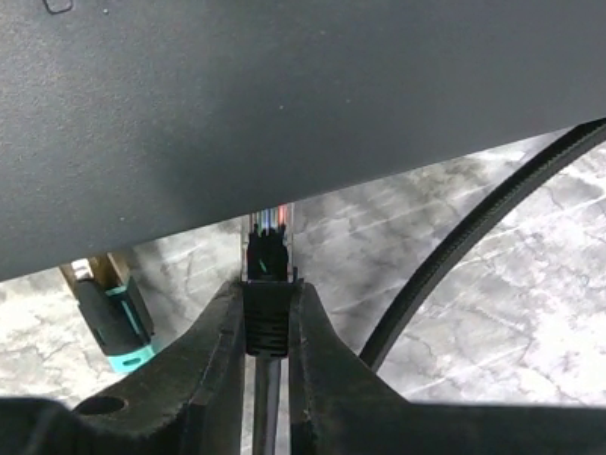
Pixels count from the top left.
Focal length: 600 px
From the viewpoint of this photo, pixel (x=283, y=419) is 0.166 m away.
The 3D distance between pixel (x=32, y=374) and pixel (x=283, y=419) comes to 0.068 m.
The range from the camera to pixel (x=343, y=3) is 0.103 m.
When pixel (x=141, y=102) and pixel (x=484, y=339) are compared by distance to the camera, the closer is pixel (x=141, y=102).
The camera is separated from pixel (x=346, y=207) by 0.145 m.
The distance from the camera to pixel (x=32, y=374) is 0.154 m.
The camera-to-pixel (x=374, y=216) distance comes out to 0.147 m.
